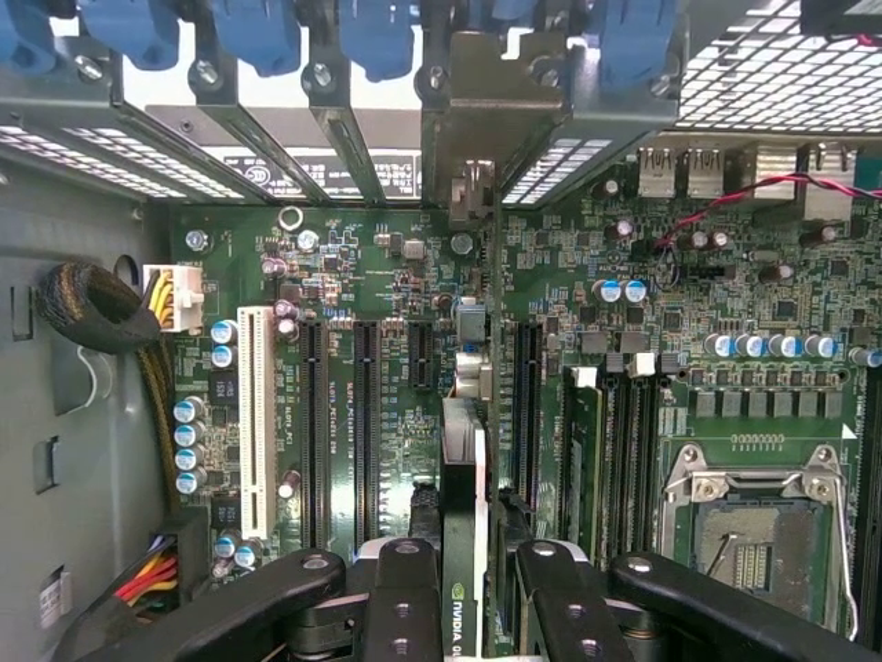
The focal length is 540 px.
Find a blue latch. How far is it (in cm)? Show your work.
Pixel: (261, 32)
Edge pixels: (218, 38), (299, 38)
Size in pixels = 299 - 218 = 81 px
Real size: about 1.3 cm
Depth = focal length * real size / size in pixels = 540 * 1.3 / 81 = 8.7 cm
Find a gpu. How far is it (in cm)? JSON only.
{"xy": [466, 483], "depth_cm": 13.1}
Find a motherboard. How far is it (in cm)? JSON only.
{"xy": [371, 261], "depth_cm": 20.8}
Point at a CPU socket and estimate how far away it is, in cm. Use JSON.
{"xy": [750, 530], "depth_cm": 21.9}
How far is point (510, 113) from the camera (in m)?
0.10
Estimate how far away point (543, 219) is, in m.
0.21
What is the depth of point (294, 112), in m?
0.10
